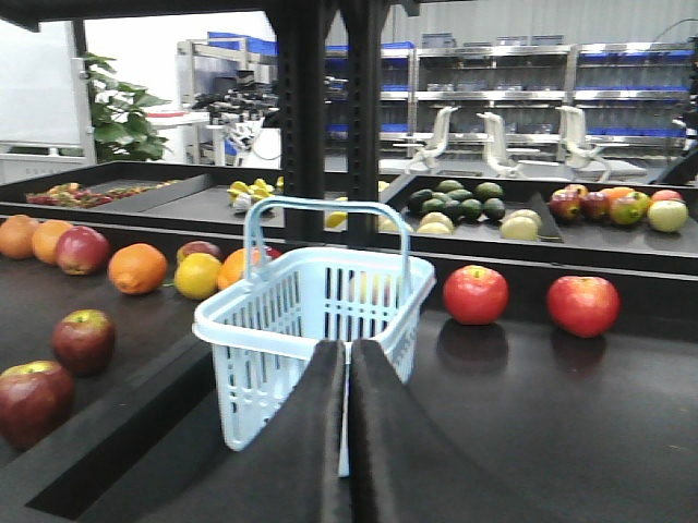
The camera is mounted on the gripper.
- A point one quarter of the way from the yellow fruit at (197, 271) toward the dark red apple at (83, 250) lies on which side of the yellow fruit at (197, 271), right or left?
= left
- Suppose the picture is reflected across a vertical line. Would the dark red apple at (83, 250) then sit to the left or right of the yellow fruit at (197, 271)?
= right
